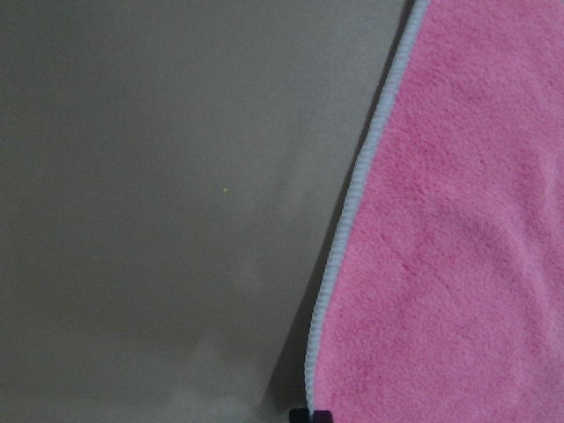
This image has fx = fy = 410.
A string stretched from point (538, 26) to point (374, 161) would measure 11.4 centimeters.
Point (374, 161) lies at roughly 17.3 centimeters from the camera.
Point (493, 311) lies at a distance from point (470, 114) of about 9.4 centimeters.
Of point (340, 299) and point (493, 311), the more remote from the camera is point (493, 311).
From where the picture was taken, point (534, 336) is about 20.5 centimeters away.
Relative to the camera, point (392, 300) sits at a depth of 17.7 centimeters.
